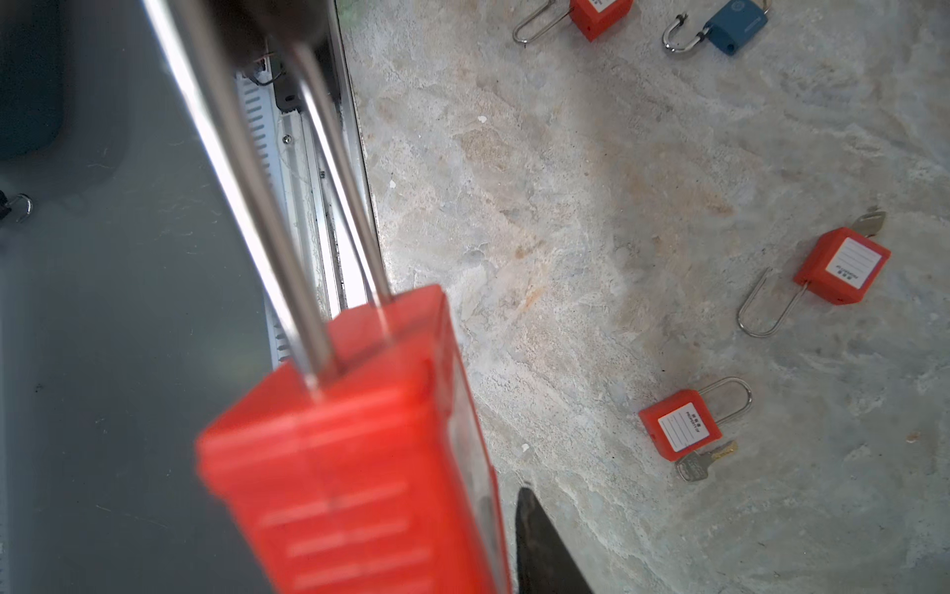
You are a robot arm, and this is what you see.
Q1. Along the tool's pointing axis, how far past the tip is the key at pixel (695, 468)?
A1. 14 cm

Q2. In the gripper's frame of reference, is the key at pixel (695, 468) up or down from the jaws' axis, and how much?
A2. Down: 15 cm

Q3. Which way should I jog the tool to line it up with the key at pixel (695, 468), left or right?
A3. Right

